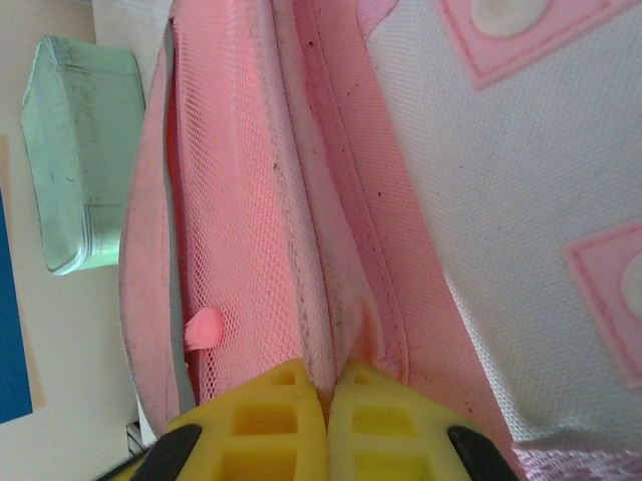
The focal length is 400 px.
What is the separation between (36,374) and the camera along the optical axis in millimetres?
584

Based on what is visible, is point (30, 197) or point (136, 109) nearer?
point (136, 109)

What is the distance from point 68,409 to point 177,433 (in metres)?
0.708

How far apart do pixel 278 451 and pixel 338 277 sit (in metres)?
0.043

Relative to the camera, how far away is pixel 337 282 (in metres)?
0.093

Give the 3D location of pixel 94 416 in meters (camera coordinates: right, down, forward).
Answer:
(-0.369, 0.290, 0.642)

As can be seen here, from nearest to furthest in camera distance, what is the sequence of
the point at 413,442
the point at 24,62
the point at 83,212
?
the point at 413,442
the point at 83,212
the point at 24,62

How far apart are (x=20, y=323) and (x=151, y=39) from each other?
44.5 centimetres

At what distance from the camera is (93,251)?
42.8 centimetres

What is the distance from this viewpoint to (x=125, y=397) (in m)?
0.674

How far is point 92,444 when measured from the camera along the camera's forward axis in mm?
644

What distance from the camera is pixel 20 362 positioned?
57.0 centimetres

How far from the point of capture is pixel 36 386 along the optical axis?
0.584 meters

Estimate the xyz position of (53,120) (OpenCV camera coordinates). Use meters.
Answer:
(-0.301, -0.136, 0.443)

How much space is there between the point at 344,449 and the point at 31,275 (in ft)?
2.210

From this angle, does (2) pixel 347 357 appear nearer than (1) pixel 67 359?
Yes

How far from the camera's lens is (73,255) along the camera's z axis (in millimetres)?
436
